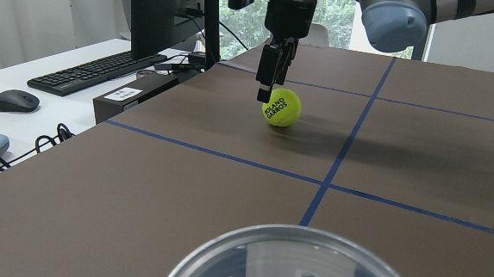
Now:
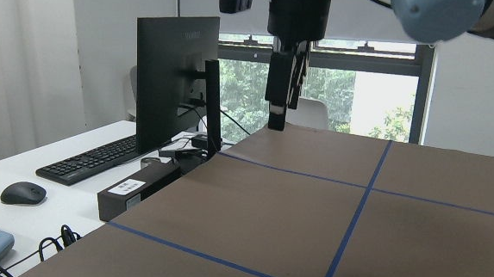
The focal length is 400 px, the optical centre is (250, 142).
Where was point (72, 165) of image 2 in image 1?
[65, 77]
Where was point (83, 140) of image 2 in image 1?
[74, 56]
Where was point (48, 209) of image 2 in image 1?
[42, 116]
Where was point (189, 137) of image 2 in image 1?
[185, 54]
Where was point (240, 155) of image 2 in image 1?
[241, 66]
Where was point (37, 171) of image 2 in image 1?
[28, 82]
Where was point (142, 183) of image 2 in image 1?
[139, 91]
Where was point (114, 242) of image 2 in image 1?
[113, 137]
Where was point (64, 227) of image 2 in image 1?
[60, 126]
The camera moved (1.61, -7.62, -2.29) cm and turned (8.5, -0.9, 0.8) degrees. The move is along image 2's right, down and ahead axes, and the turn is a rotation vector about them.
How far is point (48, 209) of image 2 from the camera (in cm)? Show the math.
Match in image 1: (42, 116)
Lens distortion: small
With the camera's turn undone = (42, 116) rotated by (-8.5, 0.9, -0.8) degrees = (50, 178)
Shift in y = 178 - 209 = -31 px
Pixels from centre = 178 - 142 = 36 px
Depth = (focal length * move down - pixels from centre * move ahead) / shift = (400 * (-7.62) - 36 * (-2.29)) / (-31) = (-3048 - (-82.44)) / (-31) = -2965.56 / (-31) = 95.7 cm
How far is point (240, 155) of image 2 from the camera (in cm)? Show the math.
Match in image 1: (241, 66)
Lens distortion: small
With the camera's turn undone = (241, 66) rotated by (-8.5, 0.9, -0.8) degrees = (247, 126)
Shift in y = 126 - 155 = -29 px
Pixels from centre = 126 - 142 = -16 px
Depth = (focal length * move down - pixels from centre * move ahead) / shift = (400 * (-7.62) - (-16) * (-2.29)) / (-29) = (-3048 - 36.64) / (-29) = -3084.64 / (-29) = 106.4 cm
